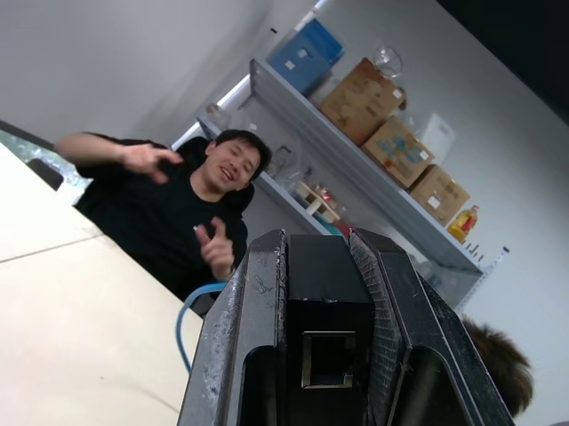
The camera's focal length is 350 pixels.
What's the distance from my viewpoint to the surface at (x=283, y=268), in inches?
2.8

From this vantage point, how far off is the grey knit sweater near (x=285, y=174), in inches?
grey knit sweater not visible

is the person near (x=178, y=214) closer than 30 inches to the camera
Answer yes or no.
no

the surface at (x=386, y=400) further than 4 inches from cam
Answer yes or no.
no

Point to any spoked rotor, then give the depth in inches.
not in view

